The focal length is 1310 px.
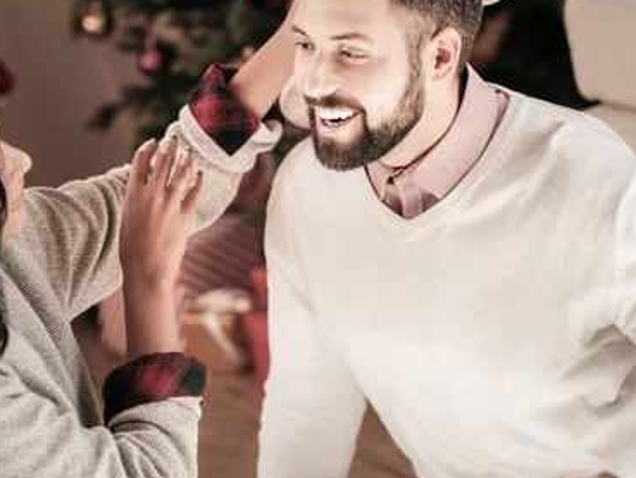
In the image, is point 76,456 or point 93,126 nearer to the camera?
point 76,456

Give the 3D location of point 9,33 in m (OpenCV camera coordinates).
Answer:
(-0.86, -0.57, 3.64)

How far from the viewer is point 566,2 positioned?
7.73 ft

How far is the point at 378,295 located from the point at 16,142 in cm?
249

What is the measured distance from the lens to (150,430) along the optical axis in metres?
1.23

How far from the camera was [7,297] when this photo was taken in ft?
4.18

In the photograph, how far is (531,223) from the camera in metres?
1.33

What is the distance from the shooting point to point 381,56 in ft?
4.34

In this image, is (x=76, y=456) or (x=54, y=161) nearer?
(x=76, y=456)

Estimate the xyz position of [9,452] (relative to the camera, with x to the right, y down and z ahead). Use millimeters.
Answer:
(-269, 187, 1139)

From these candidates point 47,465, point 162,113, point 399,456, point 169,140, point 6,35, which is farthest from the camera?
point 6,35

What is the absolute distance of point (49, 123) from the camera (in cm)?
375

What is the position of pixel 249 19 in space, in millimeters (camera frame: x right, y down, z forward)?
(-134, -424, 2536)

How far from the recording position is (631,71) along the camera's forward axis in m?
2.28

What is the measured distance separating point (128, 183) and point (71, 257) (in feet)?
0.39

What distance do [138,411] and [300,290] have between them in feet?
1.14

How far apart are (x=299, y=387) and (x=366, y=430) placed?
984 mm

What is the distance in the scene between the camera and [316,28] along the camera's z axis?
4.38ft

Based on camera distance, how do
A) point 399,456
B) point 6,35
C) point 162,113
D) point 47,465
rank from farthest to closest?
point 6,35 > point 162,113 > point 399,456 > point 47,465

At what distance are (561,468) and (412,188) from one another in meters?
0.34

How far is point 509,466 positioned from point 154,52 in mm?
1770

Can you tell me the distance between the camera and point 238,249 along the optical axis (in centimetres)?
303

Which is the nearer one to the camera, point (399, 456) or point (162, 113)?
point (399, 456)
